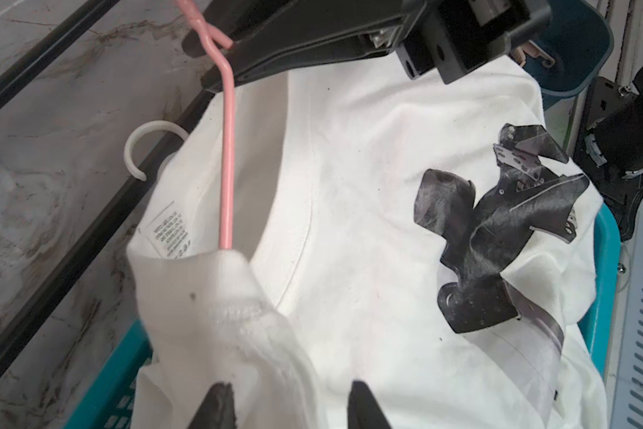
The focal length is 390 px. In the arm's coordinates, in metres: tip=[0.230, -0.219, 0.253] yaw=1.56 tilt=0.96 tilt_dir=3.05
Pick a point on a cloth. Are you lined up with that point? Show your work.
Cloth: at (387, 281)
Where the gripper would land if lowered straight down: (256, 404)
Gap right in the picture: about 0.062 m
Gap up in the picture: about 0.055 m
Picture right, in the arm's axes = (cos(yaw), sin(yaw)) = (cos(1.56), sin(1.56)) = (0.011, 1.000)
Picture up, in the arm's axes = (-sin(yaw), cos(yaw)) = (-1.000, 0.011)
Move = gap right * picture right + gap up * picture up = 0.062 * (0.011, 1.000) + 0.055 * (-1.000, 0.011) = (-0.054, 0.063) m
Target = tip + move = (0.230, -0.219) + (-0.054, 0.063) = (0.176, -0.156) m
Distance to move = sqrt((-0.054)^2 + 0.063^2) = 0.083 m
Lined up (within 0.02 m)? 0.083 >= 0.02, so no
